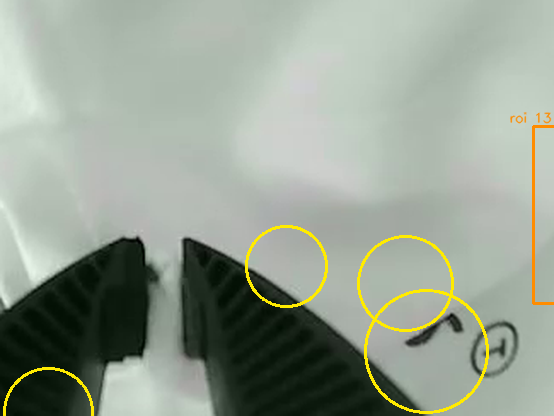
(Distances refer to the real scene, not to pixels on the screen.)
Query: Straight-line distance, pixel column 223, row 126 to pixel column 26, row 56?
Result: about 3.8 centimetres
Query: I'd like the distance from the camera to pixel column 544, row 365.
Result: about 16.8 centimetres
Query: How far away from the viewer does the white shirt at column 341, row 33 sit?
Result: about 13.5 centimetres
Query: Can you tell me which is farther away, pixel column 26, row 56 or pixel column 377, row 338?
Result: pixel column 377, row 338
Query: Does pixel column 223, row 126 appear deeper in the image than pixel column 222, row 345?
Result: yes
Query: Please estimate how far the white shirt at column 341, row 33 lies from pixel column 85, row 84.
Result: about 4.6 centimetres
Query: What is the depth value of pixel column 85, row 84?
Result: about 13.3 centimetres
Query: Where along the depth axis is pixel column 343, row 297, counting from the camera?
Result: about 15.5 centimetres
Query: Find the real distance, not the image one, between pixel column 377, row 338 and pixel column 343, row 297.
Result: about 1.1 centimetres
